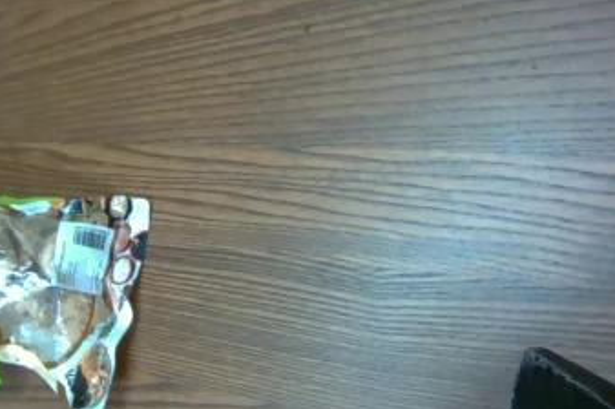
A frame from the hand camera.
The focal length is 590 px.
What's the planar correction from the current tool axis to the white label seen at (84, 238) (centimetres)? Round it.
10 centimetres to the left and 16 centimetres down.
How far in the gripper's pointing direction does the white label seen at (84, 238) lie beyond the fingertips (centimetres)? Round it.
30 centimetres.
